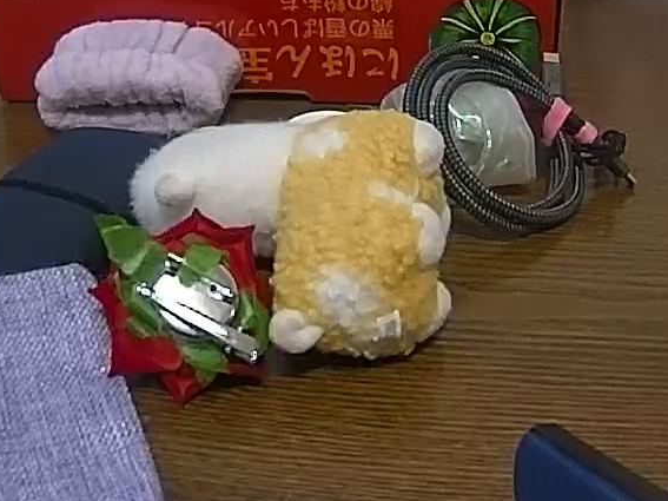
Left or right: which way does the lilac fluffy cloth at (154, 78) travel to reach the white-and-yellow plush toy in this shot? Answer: right
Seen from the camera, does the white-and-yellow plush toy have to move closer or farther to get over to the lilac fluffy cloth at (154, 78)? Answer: farther
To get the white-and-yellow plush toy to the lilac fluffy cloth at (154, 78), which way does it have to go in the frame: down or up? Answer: up
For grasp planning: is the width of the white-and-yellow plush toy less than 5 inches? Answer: yes
